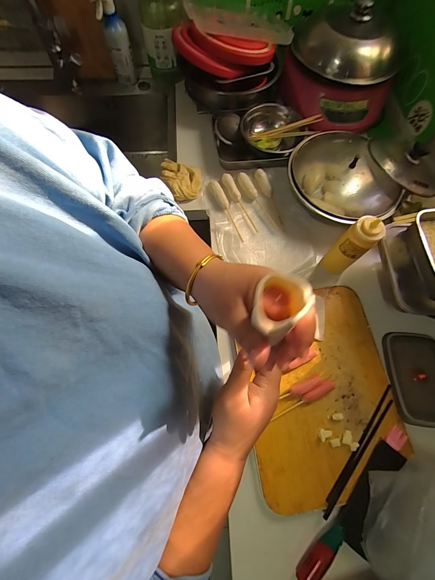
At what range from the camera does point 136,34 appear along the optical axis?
0.835 metres

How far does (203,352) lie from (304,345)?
0.614ft

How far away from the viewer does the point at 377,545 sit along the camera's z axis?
0.423 metres

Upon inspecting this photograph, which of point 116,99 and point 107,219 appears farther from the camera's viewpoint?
point 116,99

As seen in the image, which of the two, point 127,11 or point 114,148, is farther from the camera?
point 127,11

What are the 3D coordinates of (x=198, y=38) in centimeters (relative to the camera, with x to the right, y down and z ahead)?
(-4.8, -65.2, 66.6)

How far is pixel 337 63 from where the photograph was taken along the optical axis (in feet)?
2.188

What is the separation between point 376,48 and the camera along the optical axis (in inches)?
25.66

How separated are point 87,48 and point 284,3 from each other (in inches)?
24.15

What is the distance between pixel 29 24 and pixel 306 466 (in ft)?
4.163

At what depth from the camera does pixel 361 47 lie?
637mm

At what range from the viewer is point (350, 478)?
0.468 meters

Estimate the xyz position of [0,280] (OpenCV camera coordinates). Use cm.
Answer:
(-12.2, -0.5, 14.4)

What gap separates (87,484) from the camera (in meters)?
0.157

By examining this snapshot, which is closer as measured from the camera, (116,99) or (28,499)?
(28,499)

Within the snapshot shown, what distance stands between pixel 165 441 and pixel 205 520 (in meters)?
0.099

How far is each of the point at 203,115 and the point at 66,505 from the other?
36.36 inches

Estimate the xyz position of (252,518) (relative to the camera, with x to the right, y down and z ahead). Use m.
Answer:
(0.062, 0.408, 0.459)

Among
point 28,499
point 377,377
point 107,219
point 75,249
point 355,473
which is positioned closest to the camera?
point 28,499

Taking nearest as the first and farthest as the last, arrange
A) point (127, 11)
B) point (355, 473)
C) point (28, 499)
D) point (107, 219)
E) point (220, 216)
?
point (28, 499)
point (107, 219)
point (355, 473)
point (220, 216)
point (127, 11)

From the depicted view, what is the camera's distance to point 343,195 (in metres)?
0.672

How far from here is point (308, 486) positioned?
0.460 m

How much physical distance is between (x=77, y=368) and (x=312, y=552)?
52.0 cm
